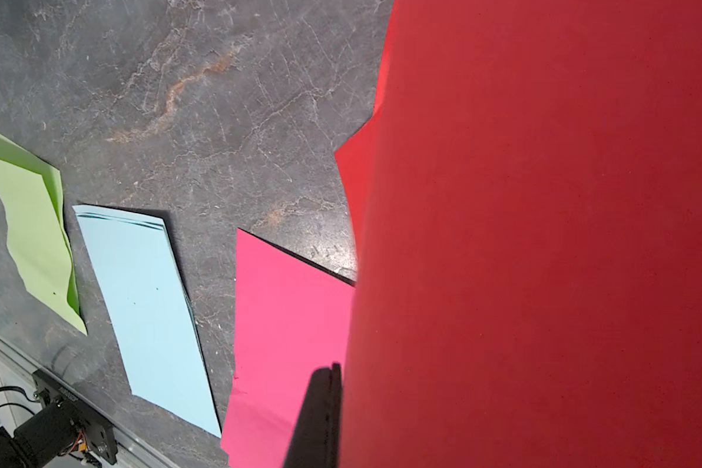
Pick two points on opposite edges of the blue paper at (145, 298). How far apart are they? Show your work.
Actual size ≈ 22.0 cm
Opposite edges: (117, 209), (183, 419)
Apparent size = sqrt((183 - 117)^2 + (419 - 209)^2) = 220 px
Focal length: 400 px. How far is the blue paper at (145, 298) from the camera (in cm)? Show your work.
Distance from the camera = focal length * actual size / apparent size = 400 * 22.0 / 220 = 40.0 cm
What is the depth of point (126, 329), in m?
0.445
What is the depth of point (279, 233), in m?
0.303
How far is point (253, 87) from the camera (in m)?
0.286
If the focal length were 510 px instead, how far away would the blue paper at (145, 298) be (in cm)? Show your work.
Distance from the camera = focal length * actual size / apparent size = 510 * 22.0 / 220 = 51.0 cm
